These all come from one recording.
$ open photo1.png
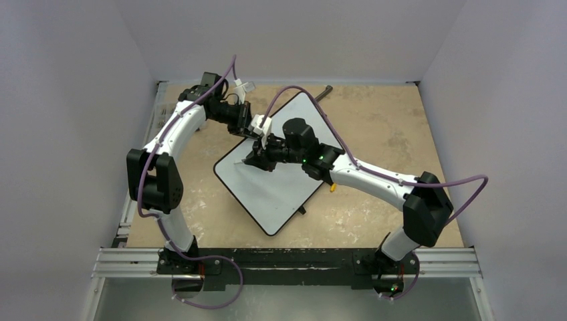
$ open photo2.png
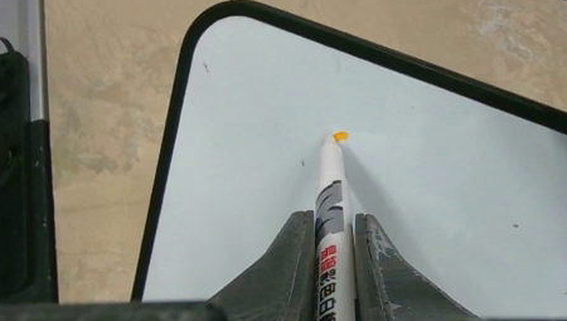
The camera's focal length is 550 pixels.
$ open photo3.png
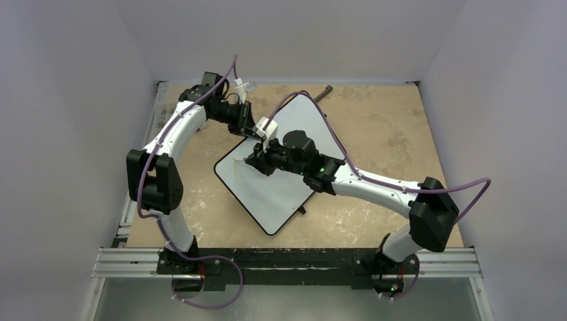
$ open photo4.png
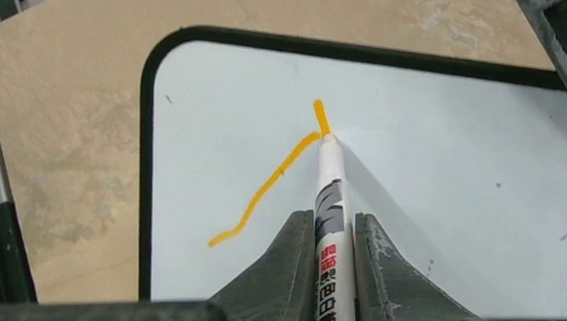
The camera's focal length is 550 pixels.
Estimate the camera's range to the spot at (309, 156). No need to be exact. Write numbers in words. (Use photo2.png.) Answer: One hundred ninety millimetres
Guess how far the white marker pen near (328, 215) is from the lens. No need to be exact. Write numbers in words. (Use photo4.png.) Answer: One hundred thirty-two millimetres
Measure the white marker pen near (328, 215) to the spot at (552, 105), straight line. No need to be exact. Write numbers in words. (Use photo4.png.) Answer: Eighty-one millimetres
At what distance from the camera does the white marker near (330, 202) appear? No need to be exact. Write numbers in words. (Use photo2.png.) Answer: One hundred forty-four millimetres
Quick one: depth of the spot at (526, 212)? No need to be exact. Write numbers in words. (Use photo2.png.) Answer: One hundred sixty-two millimetres
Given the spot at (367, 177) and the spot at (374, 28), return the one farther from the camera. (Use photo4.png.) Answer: The spot at (374, 28)
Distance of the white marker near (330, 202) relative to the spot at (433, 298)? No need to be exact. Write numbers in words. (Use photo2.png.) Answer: Sixty-two millimetres
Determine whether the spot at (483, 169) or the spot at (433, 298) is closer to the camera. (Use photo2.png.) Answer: The spot at (433, 298)
